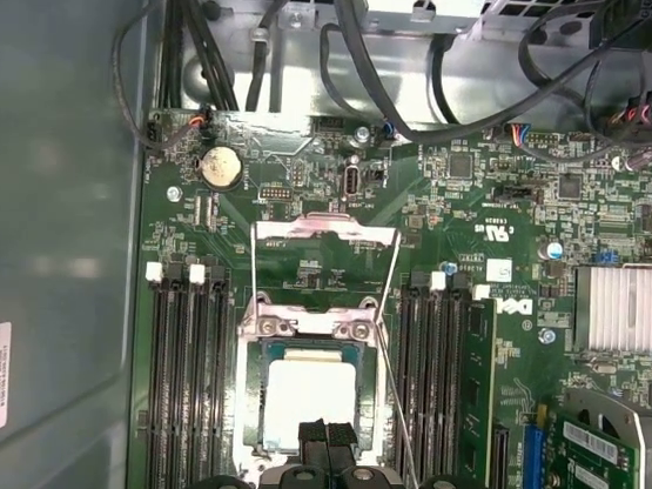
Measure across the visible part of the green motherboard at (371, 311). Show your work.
Actual size ≈ 22.9 cm
Opposite edges: (135, 311), (577, 311)
Size in pixels = 577 − 135 = 442 px
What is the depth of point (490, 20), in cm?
25.4
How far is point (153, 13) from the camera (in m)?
0.241
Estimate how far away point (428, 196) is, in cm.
24.2
